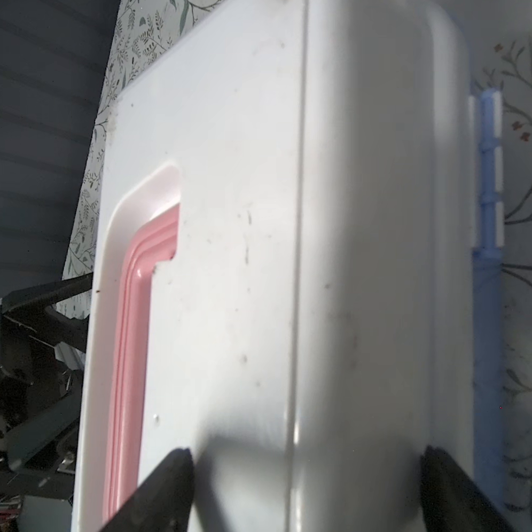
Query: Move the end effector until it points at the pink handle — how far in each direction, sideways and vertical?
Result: 5.5 centimeters to the left / 3.5 centimeters up
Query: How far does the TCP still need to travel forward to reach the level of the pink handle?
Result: 6.0 centimeters
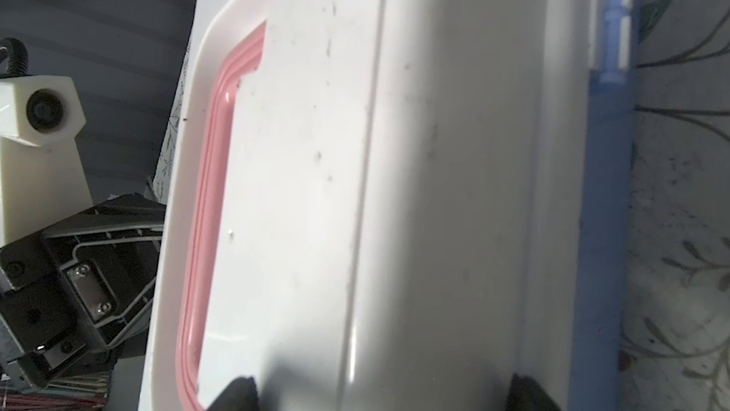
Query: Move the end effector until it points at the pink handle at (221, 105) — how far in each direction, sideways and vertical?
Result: 6.0 centimeters to the left / 3.8 centimeters up
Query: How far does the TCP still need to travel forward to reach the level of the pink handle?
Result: 8.7 centimeters
